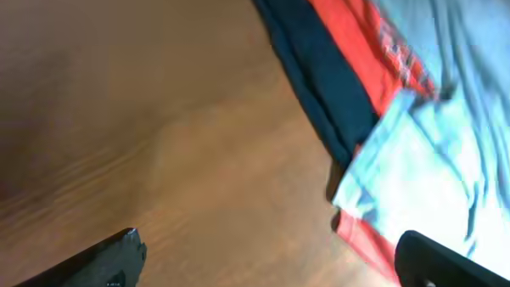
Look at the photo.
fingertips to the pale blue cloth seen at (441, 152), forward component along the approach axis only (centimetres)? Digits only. 18.8
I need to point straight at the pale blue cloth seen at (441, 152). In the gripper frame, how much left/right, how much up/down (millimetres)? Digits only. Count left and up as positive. -181, -58
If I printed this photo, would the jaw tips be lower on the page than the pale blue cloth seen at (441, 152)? yes
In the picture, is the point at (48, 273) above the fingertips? no
